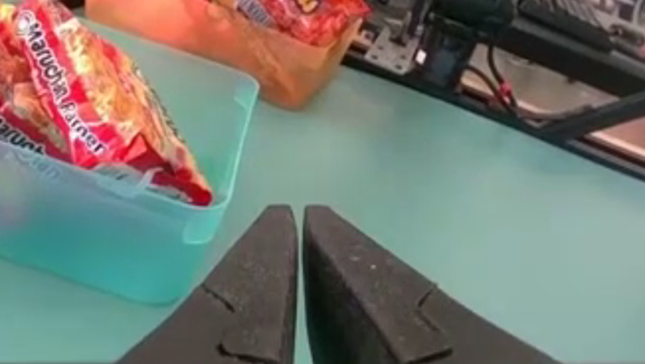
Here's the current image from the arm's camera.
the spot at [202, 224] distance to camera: 11.4in
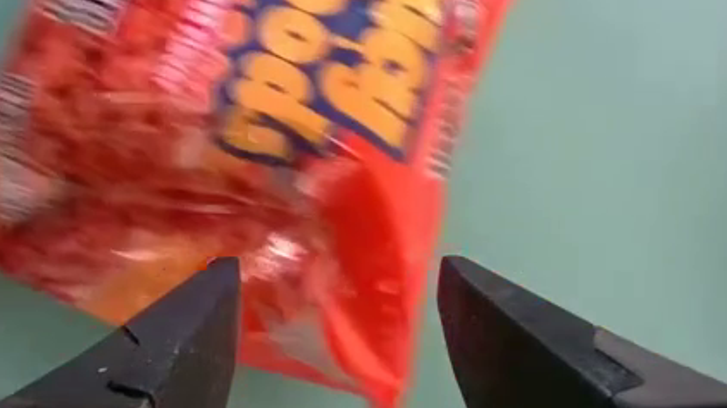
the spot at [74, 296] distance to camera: 4.6in
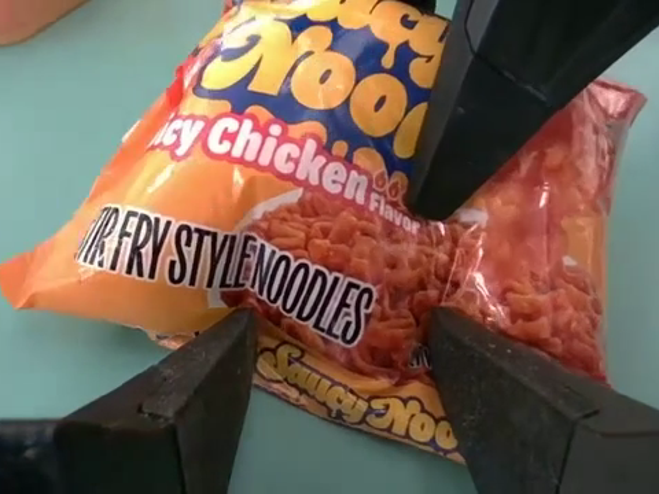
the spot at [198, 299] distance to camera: 4.0in
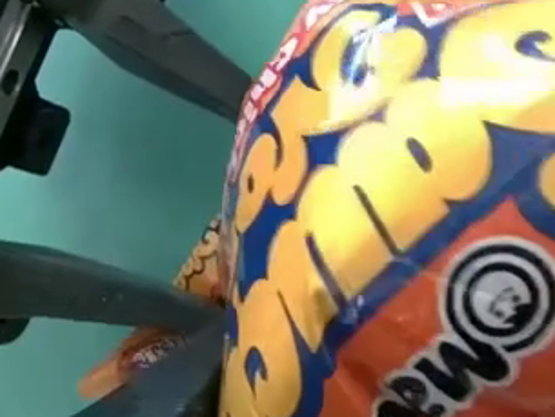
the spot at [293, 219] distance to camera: 2.8in
